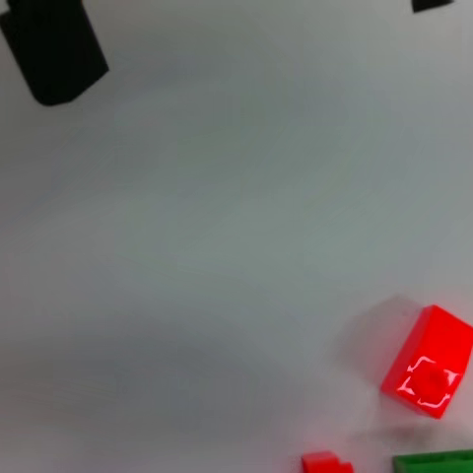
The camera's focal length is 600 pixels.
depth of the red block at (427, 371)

18 centimetres

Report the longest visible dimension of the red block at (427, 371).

3 centimetres

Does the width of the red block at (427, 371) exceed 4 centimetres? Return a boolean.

false

